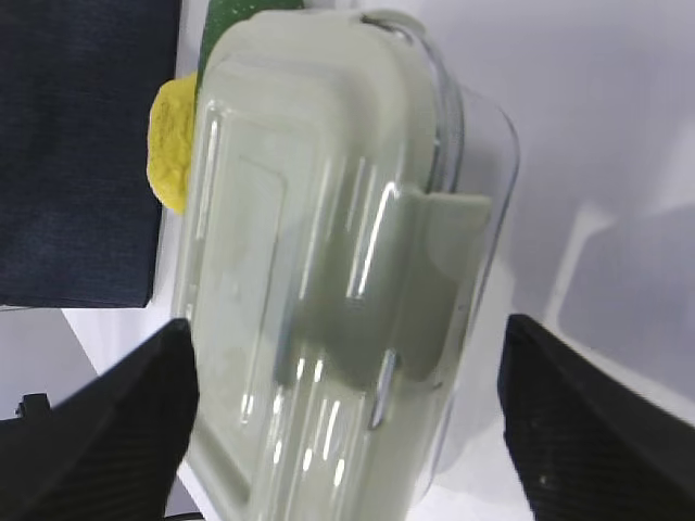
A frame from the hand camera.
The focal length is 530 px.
Estimate the camera's range to the point at (662, 88).
Answer: Estimated at 4.5 inches.
depth of the point at (659, 479)
Answer: 2.5 inches from the camera.
Is distance camera to the point at (3, 384) smaller than 80 inches?
Answer: Yes.
